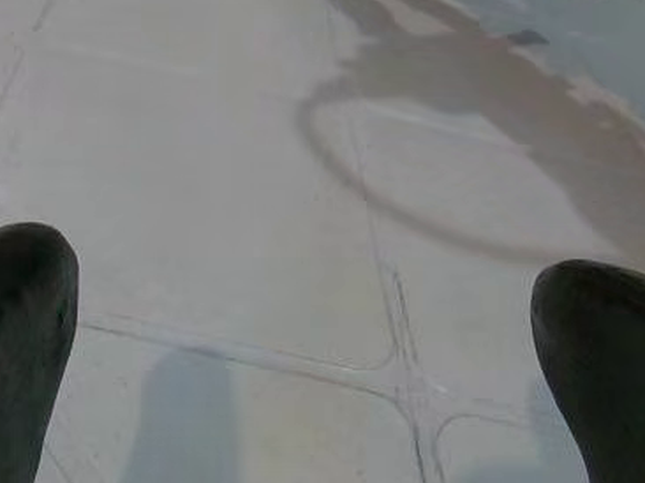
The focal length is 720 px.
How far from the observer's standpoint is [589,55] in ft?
1.020

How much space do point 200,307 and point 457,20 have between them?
200 millimetres

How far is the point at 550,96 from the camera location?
0.910 feet

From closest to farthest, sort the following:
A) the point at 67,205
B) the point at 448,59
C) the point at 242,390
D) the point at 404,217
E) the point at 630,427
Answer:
1. the point at 630,427
2. the point at 242,390
3. the point at 67,205
4. the point at 404,217
5. the point at 448,59

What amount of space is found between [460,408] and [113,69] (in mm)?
151

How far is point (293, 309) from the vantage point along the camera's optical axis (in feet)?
0.565

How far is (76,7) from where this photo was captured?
0.254m

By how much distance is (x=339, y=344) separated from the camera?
0.549ft

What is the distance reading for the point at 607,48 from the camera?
1.052 feet

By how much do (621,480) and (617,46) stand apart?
0.924 feet

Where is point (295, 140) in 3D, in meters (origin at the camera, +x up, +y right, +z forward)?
(0.031, -0.009, 0.222)

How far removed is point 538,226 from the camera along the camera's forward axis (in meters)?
0.217

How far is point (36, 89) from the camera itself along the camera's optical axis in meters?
0.213

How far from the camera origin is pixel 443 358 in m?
0.171

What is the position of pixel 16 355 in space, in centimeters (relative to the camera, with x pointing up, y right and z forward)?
(-1.2, -3.3, 7.5)

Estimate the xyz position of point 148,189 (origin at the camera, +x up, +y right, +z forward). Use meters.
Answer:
(0.014, -0.047, 0.191)

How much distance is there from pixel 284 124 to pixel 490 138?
7.1 cm

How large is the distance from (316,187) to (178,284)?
0.185 ft

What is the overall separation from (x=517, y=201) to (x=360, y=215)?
0.174 ft

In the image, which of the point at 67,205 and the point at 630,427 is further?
the point at 67,205

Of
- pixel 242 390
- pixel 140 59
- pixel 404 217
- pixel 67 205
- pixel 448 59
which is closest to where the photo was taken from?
pixel 242 390

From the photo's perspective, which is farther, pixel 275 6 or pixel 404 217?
pixel 275 6
